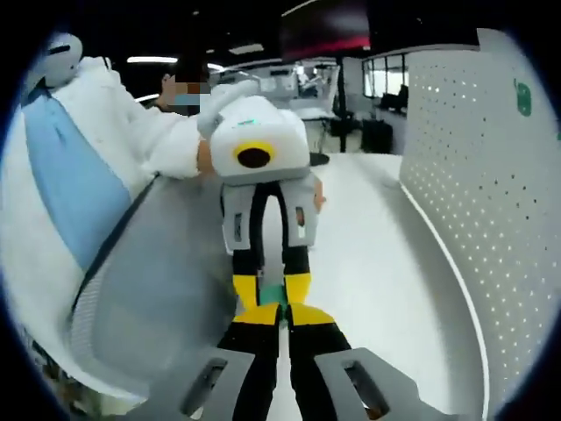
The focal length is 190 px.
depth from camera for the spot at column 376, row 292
approx. 23.4cm
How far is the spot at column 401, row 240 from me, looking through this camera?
approx. 30.2cm
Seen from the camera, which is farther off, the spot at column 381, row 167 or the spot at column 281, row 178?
the spot at column 381, row 167
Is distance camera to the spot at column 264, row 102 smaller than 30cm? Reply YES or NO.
YES
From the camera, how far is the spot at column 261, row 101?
approx. 11.6cm
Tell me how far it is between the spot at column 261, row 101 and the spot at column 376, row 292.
approx. 27.4cm
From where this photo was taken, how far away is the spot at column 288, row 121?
approx. 10.9cm
